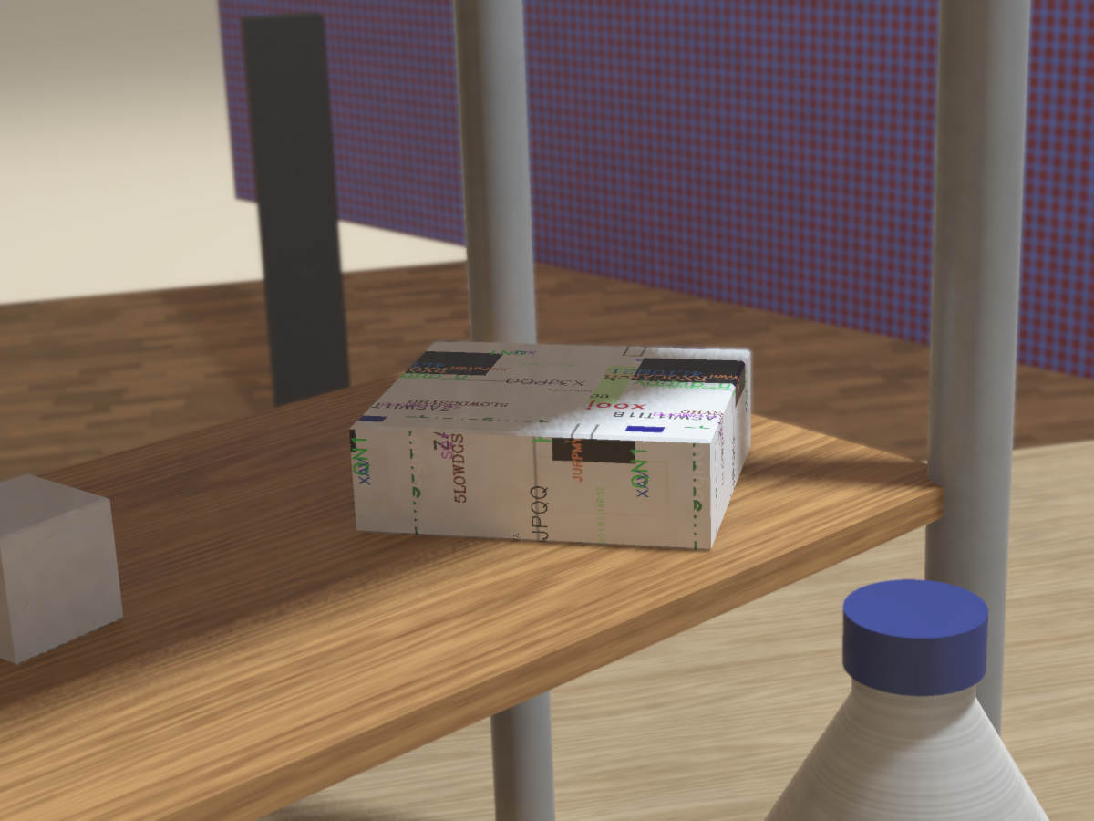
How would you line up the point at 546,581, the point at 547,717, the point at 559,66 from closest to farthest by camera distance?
the point at 546,581, the point at 547,717, the point at 559,66

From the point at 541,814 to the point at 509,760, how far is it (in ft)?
0.08

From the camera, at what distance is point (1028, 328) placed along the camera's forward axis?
13.275 ft

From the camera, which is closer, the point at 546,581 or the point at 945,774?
the point at 945,774

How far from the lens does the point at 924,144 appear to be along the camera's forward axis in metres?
4.12

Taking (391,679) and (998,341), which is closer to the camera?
(391,679)

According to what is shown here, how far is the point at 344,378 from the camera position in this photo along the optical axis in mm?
3761

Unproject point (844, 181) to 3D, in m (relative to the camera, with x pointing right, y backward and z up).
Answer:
(0.657, -4.294, 0.504)

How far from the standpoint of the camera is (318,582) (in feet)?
1.48

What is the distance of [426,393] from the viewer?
0.49 metres

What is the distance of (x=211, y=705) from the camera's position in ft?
1.29

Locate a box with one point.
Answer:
[556, 444]

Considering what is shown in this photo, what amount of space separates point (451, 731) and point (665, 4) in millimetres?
4276

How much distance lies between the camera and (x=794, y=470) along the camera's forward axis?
51.1cm

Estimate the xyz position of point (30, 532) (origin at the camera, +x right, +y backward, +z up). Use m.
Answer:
(-0.109, -0.412, -0.026)

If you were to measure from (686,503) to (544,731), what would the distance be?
9.18 inches

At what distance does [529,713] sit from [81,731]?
0.969 ft

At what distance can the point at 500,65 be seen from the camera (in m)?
0.60
